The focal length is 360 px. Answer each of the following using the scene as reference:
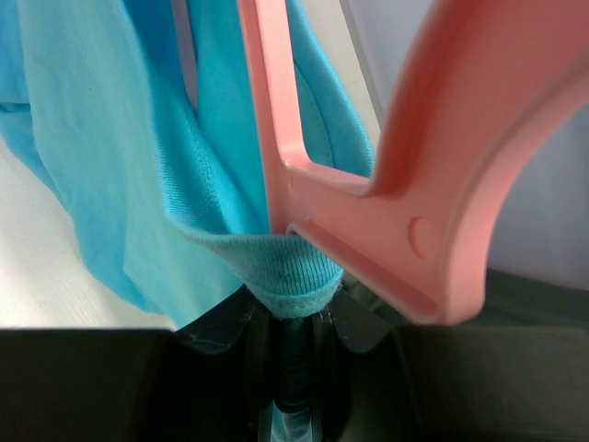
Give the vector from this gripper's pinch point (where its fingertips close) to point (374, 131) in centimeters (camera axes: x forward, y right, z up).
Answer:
(40.2, 12.6, 15.5)

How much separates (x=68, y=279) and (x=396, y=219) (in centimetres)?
34.9

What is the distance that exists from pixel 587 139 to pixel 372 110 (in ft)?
0.876

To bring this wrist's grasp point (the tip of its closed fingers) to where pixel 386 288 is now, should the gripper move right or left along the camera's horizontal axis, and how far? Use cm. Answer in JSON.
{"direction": "right", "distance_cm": 1.8}

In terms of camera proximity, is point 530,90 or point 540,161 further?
point 540,161

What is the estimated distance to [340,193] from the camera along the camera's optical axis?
0.243 ft

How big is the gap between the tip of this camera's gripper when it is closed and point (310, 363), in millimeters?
54

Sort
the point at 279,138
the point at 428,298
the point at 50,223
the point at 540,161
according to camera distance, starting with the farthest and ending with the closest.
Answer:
the point at 540,161, the point at 50,223, the point at 279,138, the point at 428,298

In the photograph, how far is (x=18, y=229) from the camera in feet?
1.006

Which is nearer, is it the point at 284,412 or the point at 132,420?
the point at 132,420

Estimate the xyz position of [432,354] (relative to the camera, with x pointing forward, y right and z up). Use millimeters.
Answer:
(31, 12, -12)

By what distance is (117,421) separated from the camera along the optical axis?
29mm

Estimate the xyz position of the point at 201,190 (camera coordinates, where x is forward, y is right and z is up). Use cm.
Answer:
(13.0, -3.2, 1.1)

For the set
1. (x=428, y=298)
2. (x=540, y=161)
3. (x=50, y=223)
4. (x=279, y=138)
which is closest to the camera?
(x=428, y=298)

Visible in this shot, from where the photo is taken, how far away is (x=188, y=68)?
13.9 cm

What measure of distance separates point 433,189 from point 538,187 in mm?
503

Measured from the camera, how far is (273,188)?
0.099 m

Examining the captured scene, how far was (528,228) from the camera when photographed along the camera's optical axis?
0.494 metres

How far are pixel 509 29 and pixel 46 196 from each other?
1.204ft

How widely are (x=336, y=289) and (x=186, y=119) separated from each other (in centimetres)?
8.4

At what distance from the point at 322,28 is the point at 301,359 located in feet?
1.625

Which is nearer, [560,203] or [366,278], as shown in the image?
[366,278]

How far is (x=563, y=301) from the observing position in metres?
0.438

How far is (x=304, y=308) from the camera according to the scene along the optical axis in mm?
94

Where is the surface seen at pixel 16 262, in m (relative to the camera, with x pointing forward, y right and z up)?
(0.306, -0.235, -0.037)

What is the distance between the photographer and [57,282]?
0.323 meters

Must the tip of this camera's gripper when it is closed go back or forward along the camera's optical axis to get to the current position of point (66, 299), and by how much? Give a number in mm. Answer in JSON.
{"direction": "forward", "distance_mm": 178}
